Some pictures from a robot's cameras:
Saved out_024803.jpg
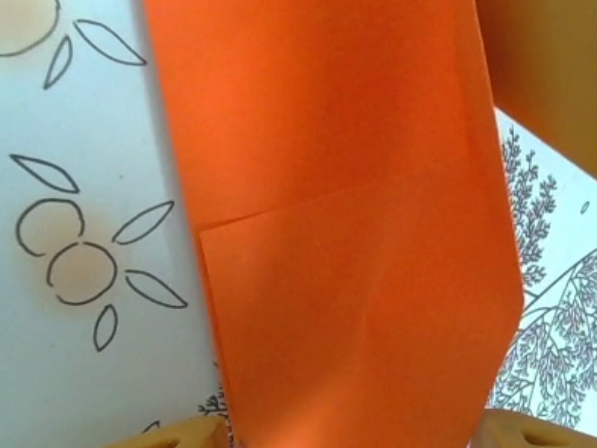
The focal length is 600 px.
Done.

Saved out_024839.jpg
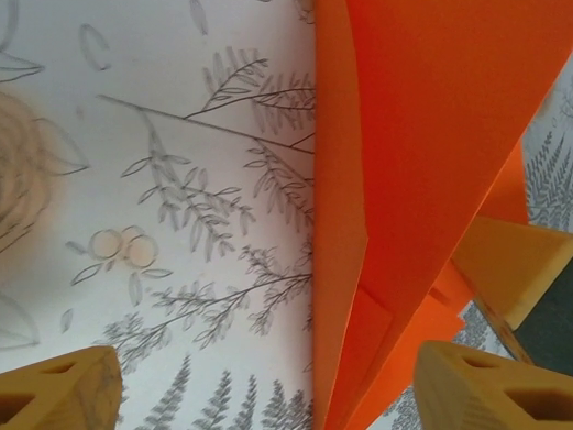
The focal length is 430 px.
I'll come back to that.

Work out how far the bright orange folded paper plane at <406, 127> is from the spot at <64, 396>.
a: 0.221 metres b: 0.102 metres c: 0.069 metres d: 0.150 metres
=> b
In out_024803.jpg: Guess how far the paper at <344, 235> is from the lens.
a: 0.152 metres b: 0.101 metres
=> b
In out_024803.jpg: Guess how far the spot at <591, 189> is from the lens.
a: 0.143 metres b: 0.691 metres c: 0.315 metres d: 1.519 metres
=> a
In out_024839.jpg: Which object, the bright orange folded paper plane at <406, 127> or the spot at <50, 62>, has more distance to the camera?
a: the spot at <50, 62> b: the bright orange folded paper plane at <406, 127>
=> b
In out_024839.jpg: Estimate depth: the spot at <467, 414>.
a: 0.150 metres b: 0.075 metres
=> b
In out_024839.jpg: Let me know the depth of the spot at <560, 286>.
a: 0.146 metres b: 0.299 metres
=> a
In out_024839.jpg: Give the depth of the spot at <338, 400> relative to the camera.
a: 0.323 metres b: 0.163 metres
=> b
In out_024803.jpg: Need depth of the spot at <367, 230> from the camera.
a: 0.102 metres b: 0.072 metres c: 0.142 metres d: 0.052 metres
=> a
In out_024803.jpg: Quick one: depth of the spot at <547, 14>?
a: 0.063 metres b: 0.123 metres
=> a
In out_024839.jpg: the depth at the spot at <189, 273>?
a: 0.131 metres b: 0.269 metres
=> a
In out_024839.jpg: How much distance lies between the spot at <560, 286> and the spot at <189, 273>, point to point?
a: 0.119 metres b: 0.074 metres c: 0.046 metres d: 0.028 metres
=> a
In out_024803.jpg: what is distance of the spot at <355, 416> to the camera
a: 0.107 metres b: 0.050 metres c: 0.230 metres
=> a
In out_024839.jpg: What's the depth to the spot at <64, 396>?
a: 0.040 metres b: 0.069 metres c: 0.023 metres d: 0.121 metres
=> b
